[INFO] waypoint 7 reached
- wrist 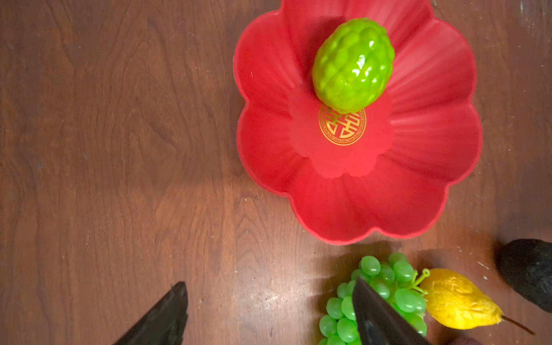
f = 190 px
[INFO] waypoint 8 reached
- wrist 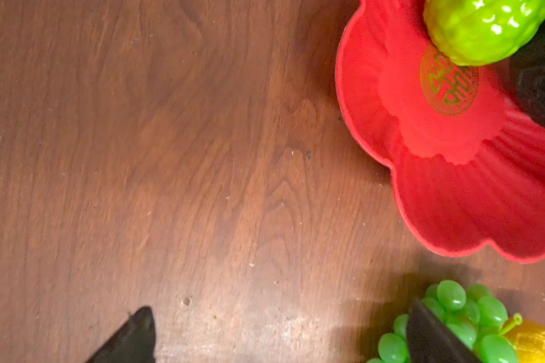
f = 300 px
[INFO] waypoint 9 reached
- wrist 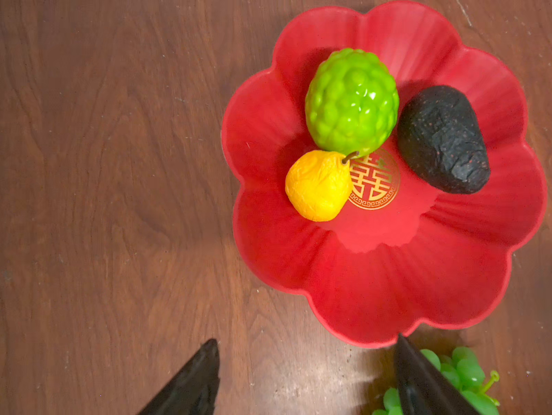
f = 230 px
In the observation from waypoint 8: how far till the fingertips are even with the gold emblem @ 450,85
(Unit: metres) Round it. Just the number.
0.17
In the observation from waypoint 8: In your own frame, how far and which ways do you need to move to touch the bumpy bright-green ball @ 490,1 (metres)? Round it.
right by 0.13, then up by 0.08, then forward by 0.14
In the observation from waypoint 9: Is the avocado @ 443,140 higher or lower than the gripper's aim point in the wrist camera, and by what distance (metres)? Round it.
up by 0.05
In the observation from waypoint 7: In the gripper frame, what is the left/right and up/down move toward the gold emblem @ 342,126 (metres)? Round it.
right by 0.09, then up by 0.03
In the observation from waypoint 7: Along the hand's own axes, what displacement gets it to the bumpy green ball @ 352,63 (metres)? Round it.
right by 0.07, then up by 0.09, then forward by 0.13
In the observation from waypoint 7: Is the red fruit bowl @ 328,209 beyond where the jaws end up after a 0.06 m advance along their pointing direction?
yes
